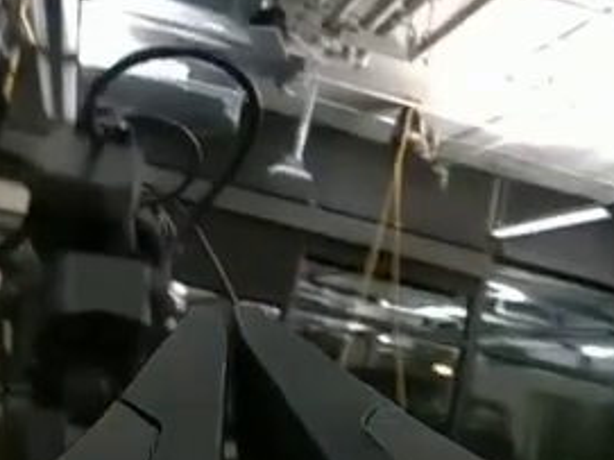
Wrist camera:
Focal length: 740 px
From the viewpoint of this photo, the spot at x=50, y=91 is 3.71 m away.
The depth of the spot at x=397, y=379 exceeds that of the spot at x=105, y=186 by 4.35 m.
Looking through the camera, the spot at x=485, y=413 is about 4.79 m away.
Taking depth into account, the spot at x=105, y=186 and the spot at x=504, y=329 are 4.82 m apart.
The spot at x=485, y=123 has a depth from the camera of 4.45 m.
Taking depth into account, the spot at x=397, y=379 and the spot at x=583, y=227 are 1.65 m apart.
